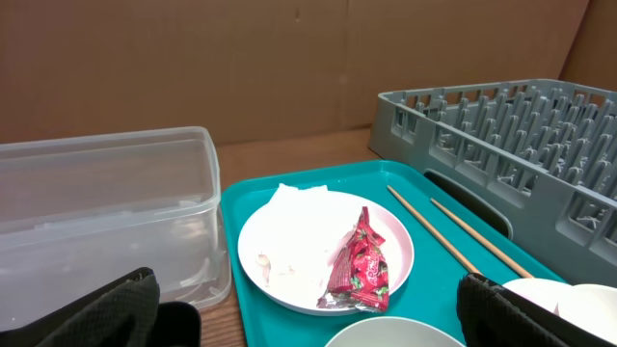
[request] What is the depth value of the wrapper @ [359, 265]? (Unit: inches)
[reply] 11 in
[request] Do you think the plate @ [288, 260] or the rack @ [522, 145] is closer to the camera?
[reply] the plate
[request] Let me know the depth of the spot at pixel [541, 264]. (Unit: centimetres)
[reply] 32 cm
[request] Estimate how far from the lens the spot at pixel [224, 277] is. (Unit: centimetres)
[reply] 31 cm
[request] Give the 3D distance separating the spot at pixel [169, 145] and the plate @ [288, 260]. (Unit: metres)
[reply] 0.21 m
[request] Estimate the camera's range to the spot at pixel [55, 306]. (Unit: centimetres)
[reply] 26 cm
